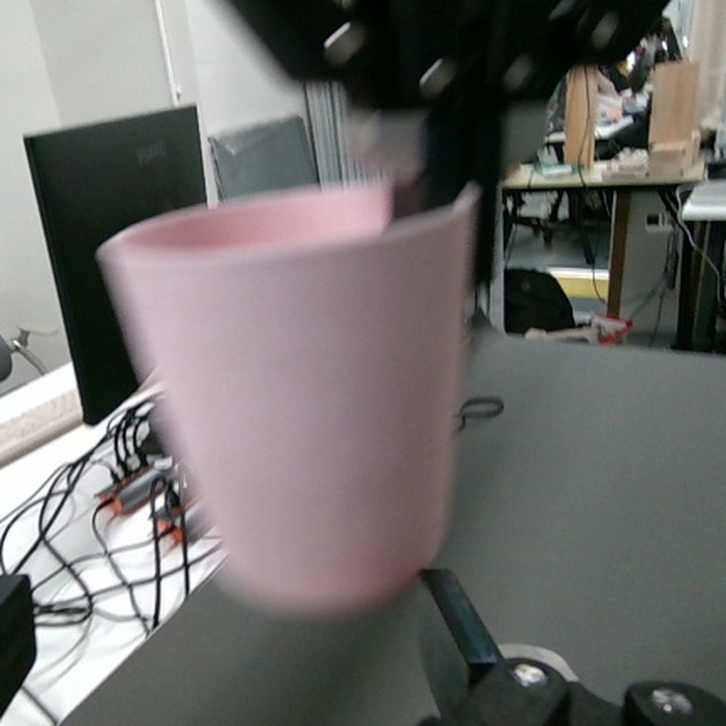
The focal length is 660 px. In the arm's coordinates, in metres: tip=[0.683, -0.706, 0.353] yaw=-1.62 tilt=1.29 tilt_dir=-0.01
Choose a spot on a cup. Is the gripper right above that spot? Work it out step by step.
Cup: pixel (305, 410)
Where the gripper would land: below the picture
Offset right in the picture ≈ 0.026 m
Offset up in the picture ≈ 0.011 m
Picture right, in the arm's axes = (cos(yaw), sin(yaw)) = (cos(-1.62), sin(-1.62)) = (-0.049, -0.999)
Picture up, in the arm's axes = (-sin(yaw), cos(yaw)) = (0.999, -0.049)
Move = offset right × picture right + offset up × picture up = 0.026 × (-0.049, -0.999) + 0.011 × (0.999, -0.049) = (0.010, -0.027) m
New position = tip + move = (0.683, -0.706) + (0.010, -0.027) = (0.693, -0.733) m
Length of the move = √(0.010² + (-0.027)²) = 0.029 m
Lined up (within 0.02 m)? 0.029 ≥ 0.02, so no
